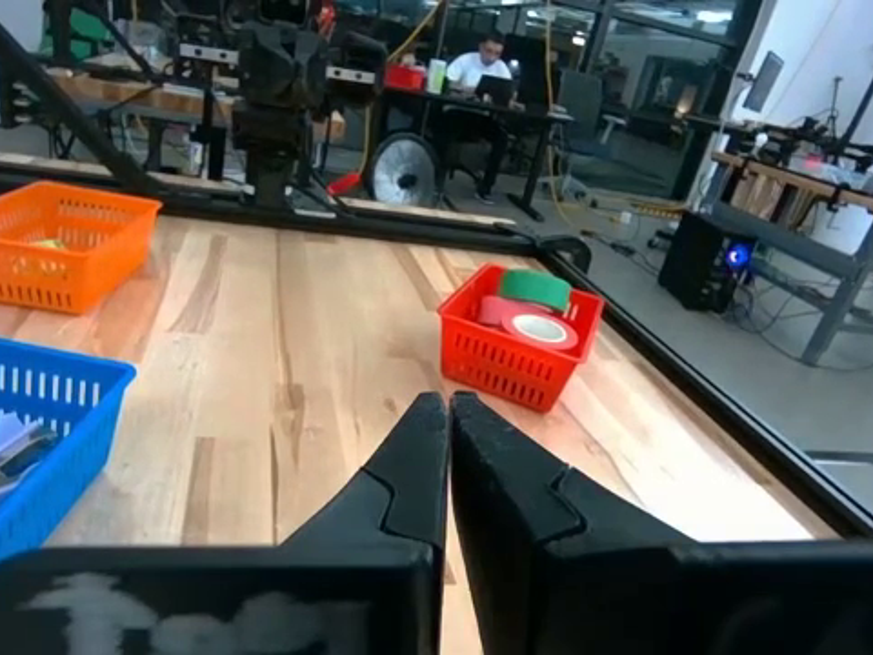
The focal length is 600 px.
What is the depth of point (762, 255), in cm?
320.3
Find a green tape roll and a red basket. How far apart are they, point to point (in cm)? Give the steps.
Green tape roll: pixel (537, 288), depth ≈ 52.6 cm
Red basket: pixel (521, 372), depth ≈ 45.2 cm
Offset in the image plane ≈ 7.5 cm
Depth offset = 52.6 - 45.2 = 7.4 cm
Straight-line distance = √(offset in the image plane² + depth offset²) = √(7.5² + 7.4²) = 10.5 cm
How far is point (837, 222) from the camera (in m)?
3.19
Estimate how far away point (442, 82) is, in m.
3.04
